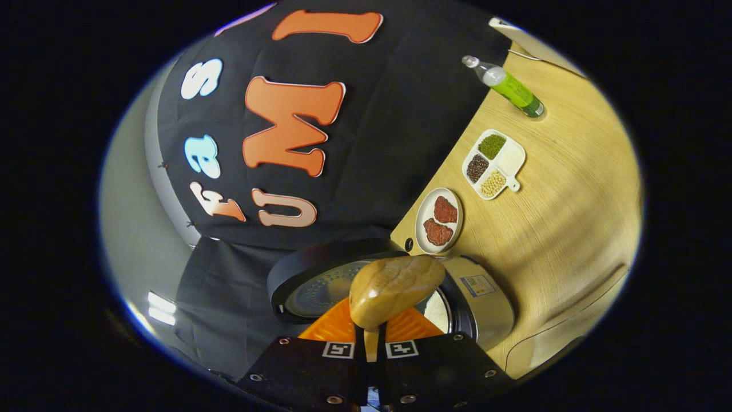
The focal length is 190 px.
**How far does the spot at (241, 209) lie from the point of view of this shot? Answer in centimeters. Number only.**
70.4

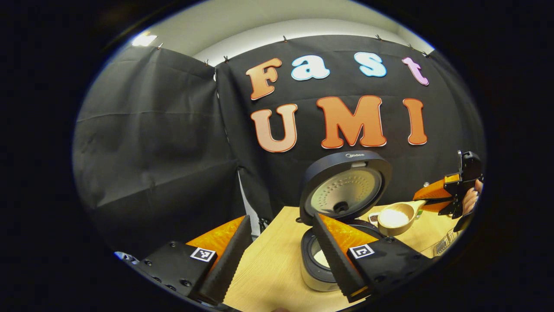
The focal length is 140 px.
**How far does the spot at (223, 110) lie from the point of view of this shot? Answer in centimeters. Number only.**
97.2

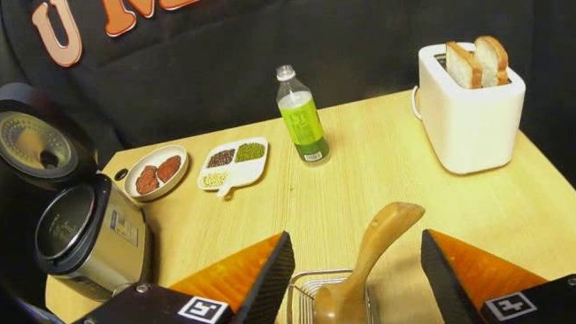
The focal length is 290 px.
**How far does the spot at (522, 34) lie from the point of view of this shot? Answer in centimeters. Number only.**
46.9

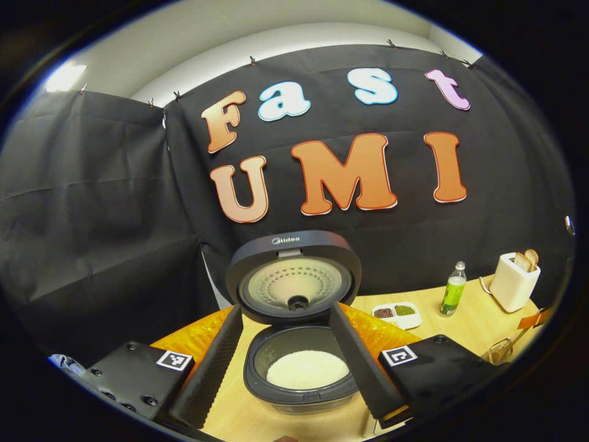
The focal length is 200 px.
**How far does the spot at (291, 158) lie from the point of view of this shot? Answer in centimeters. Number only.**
72.5

